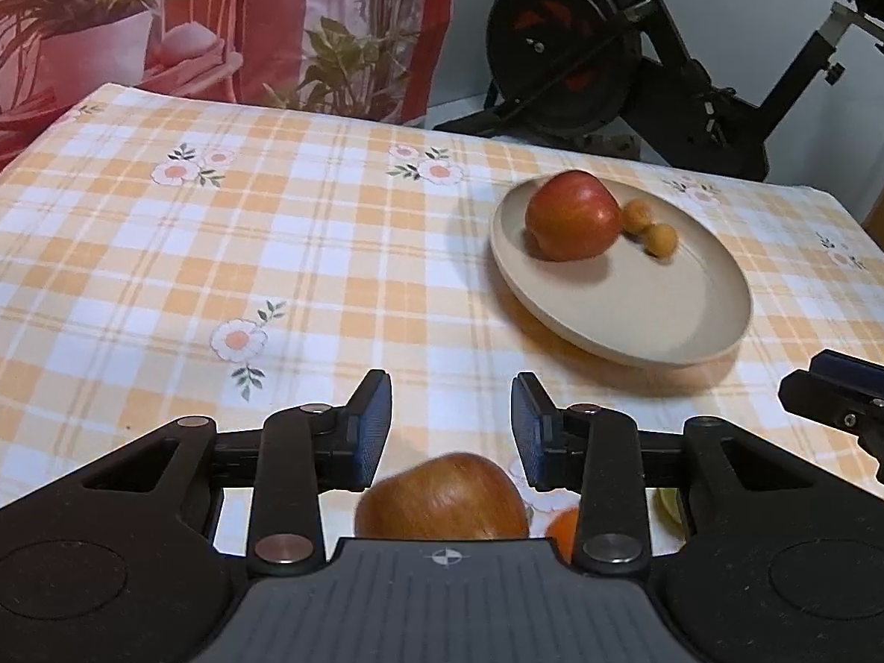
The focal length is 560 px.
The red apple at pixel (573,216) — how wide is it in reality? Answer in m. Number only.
0.059
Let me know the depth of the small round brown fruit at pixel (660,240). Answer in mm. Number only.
405
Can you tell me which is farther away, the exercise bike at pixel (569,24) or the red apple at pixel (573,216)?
exercise bike
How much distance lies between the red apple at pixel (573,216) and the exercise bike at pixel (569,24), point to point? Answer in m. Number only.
1.145
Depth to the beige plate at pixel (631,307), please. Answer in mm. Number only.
363
